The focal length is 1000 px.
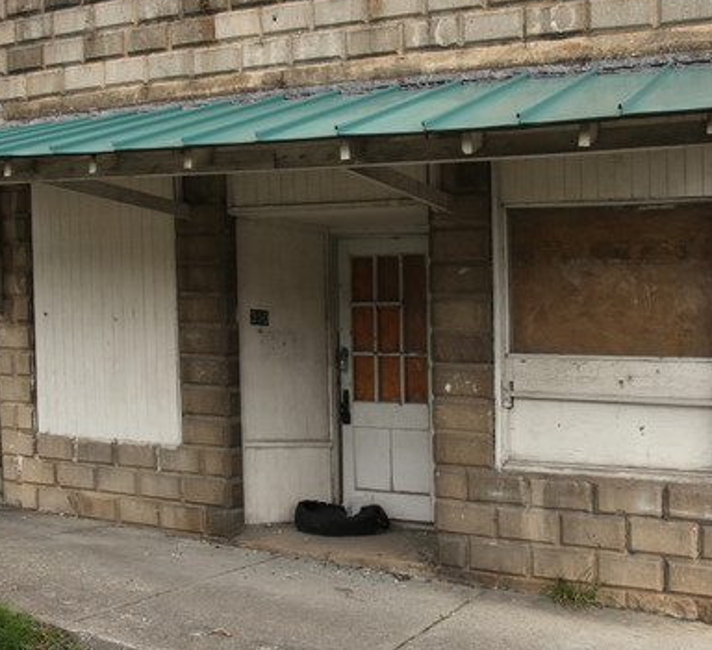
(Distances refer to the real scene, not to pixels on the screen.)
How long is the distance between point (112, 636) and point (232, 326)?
250 centimetres

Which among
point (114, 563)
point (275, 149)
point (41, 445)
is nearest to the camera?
point (275, 149)

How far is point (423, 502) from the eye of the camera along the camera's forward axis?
7075 mm

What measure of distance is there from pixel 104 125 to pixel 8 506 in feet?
10.9

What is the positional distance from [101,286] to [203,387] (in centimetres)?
118

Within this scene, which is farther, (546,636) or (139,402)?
(139,402)

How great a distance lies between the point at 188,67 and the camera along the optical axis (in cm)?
685

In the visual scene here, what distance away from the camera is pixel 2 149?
5738 mm

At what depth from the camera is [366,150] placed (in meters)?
4.79

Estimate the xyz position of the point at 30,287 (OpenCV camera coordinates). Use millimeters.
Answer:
(-2525, -296, 7747)

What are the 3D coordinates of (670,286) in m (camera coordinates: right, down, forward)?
(1.70, -0.22, 5.43)

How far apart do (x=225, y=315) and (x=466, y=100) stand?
2.49 metres

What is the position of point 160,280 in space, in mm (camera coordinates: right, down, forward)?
(-1395, -325, 7124)

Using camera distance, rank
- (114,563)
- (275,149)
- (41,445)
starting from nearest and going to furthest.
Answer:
(275,149), (114,563), (41,445)

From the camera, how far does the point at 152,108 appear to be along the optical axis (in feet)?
22.6

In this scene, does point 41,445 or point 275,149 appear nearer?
point 275,149

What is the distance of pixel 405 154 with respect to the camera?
4709 mm

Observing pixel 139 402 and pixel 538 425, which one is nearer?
pixel 538 425

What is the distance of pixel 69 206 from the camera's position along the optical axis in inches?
295

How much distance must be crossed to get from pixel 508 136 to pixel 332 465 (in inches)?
137

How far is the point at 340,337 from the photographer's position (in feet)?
24.2

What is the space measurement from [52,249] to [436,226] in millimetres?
3246

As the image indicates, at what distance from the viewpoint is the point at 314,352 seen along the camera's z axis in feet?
24.0
